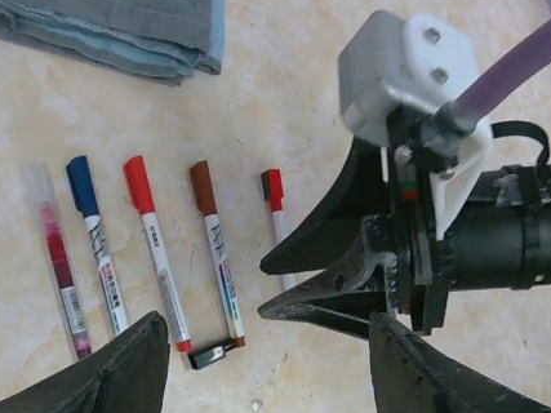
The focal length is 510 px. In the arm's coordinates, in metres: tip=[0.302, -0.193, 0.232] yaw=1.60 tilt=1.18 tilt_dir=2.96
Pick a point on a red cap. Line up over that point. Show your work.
Red cap: at (133, 169)
Spot straight below the gripper: (134, 364)
Error right in the image ≈ -0.012 m
Error up in the image ≈ 0.132 m
Image right, in the arm's axes = (cos(yaw), sin(yaw)) = (cos(1.60), sin(1.60)) = (-0.029, 1.000)
Image up, in the arm's axes = (-sin(yaw), cos(yaw)) = (-1.000, -0.029)
Move = error right × image right + error up × image up = -0.012 × (-0.029, 1.000) + 0.132 × (-1.000, -0.029) = (-0.132, -0.016) m
New position = tip + move = (0.302, -0.193) + (-0.132, -0.016) = (0.170, -0.209) m
Distance to move = √((-0.132)² + (-0.016)²) = 0.133 m
Lined up before the move (within 0.02 m)? 0.133 ≥ 0.02, so no
